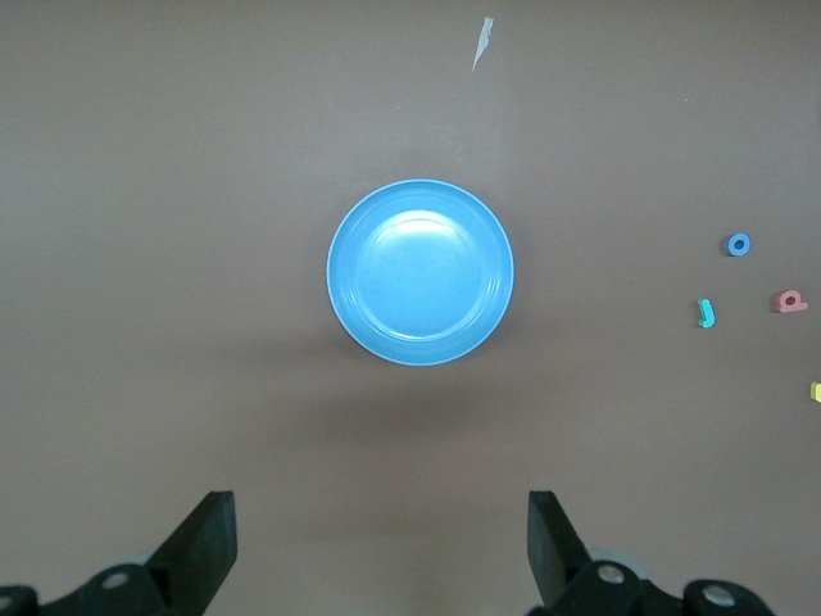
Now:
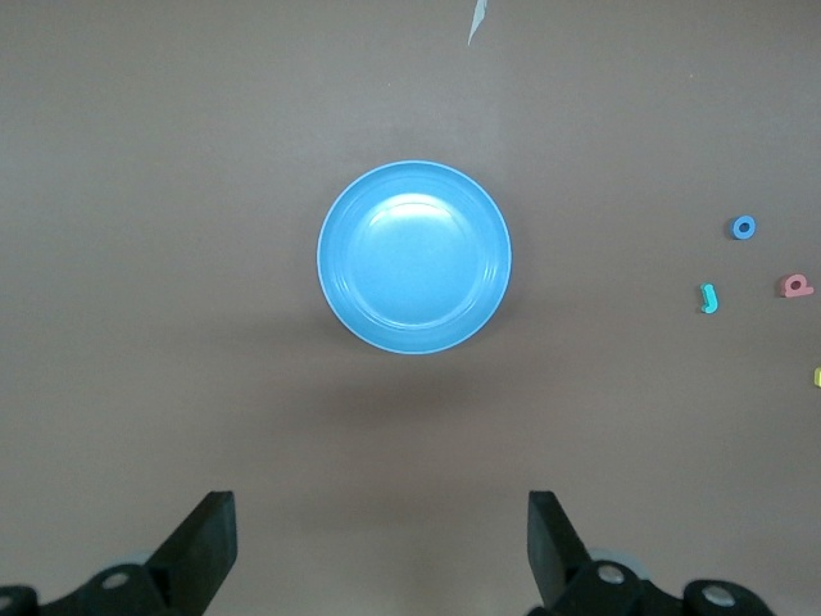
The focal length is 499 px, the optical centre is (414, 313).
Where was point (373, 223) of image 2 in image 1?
[381, 239]
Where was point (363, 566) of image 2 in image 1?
[368, 576]
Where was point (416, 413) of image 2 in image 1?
[421, 424]
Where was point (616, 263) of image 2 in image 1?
[615, 279]
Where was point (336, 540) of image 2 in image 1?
[341, 550]
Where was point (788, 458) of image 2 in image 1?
[786, 471]
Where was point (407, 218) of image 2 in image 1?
[413, 234]
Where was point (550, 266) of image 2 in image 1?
[552, 281]
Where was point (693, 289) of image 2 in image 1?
[690, 304]
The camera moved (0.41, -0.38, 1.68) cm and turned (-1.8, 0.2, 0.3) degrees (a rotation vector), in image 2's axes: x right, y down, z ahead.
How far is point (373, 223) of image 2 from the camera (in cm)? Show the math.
Match in image 1: (381, 239)
Lens distortion: small
Corrected for the turn = (381, 239) rotated by (1.8, -0.2, -0.3) degrees = (379, 223)
Parallax in x = 379 - 373 = 6 px, too small to triangulate
Depth ≈ 51.4 cm
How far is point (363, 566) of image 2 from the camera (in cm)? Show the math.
Match in image 1: (368, 576)
Lens distortion: small
Corrected for the turn = (368, 576) rotated by (1.8, -0.2, -0.3) degrees = (368, 557)
Parallax in y = 557 - 566 = -9 px, too small to triangulate
Depth ≈ 59.6 cm
